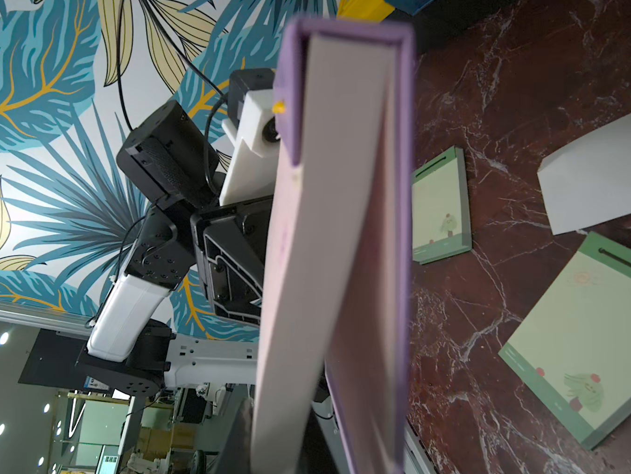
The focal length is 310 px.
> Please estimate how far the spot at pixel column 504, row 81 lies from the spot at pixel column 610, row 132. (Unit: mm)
Roughly 160mm in a straight line.
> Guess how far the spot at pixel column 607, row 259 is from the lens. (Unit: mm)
It's about 306mm away.
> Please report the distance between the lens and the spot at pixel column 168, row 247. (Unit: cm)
28.4cm.
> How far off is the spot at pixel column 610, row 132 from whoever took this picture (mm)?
I'd say 340mm.
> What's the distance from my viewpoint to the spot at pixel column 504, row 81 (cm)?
The camera is 46.1cm from the spot at pixel column 504, row 81.
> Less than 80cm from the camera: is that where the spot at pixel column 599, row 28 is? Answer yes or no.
yes
